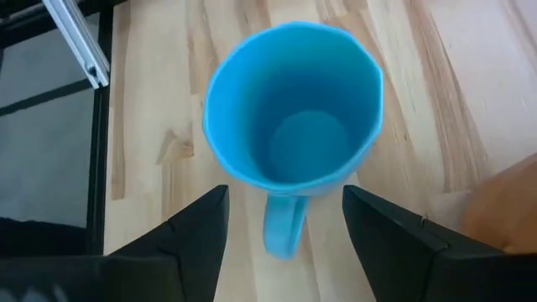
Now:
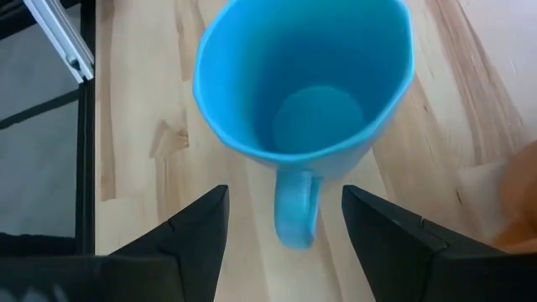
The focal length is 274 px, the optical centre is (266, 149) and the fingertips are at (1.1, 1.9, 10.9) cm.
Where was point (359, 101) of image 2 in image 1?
[345, 126]
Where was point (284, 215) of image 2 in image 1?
[271, 229]
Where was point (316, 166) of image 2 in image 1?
[303, 193]
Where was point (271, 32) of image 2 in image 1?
[273, 71]
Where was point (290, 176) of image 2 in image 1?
[279, 200]
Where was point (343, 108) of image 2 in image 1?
[332, 134]
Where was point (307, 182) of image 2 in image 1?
[293, 206]
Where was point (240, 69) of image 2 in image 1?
[245, 101]
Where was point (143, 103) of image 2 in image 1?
[154, 113]
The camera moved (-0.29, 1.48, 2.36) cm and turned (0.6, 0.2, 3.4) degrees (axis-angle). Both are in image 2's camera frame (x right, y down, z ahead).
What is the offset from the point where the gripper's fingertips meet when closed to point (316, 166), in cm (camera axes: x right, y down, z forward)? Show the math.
In image 1: (303, 193)
Lens distortion: small
Corrected for the turn = (303, 193) rotated by (-0.6, -0.2, -3.4) degrees = (305, 194)
Parallax in y = 194 - 166 = 28 px
Pixels from centre = 194 - 149 = 45 px
Depth = (focal length * move down - pixels from centre * move ahead) / parallax = (274 * 1.48 - 45 * 2.36) / 28 = (405.52 - 106.2) / 28 = 299.32 / 28 = 10.7 cm
Right of the camera = (x - centre x) * depth / focal length = (316 - 266) * 10.7 / 274 = 2.0 cm
Down from the camera = (y - centre y) * depth / focal length = (166 - 149) * 10.7 / 274 = 0.7 cm
From the fingertips = (right, down, depth) - fingertips = (2.0, 0.7, 10.7) - (1.1, 1.9, 10.9) = (0.9, -1.2, -0.2) cm
Is that point where the fingertips would close? maybe
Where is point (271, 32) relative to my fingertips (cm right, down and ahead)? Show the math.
In image 1: (273, 71)
Lens distortion: small
Corrected for the turn = (273, 71) rotated by (-0.6, -0.2, -3.4) degrees = (267, 74)
Parallax in y = 74 - 32 = 42 px
Pixels from centre = 74 - 149 = -75 px
Depth = (focal length * move down - pixels from centre * move ahead) / parallax = (274 * 1.48 - (-75) * 2.36) / 42 = (405.52 - (-177)) / 42 = 582.52 / 42 = 13.9 cm
Right of the camera = (x - centre x) * depth / focal length = (271 - 266) * 13.9 / 274 = 0.3 cm
Down from the camera = (y - centre y) * depth / focal length = (32 - 149) * 13.9 / 274 = -5.9 cm
From the fingertips = (right, down, depth) - fingertips = (0.3, -5.9, 13.9) - (1.1, 1.9, 10.9) = (-0.8, -7.8, 3.0) cm
Is that point where the fingertips would close? no
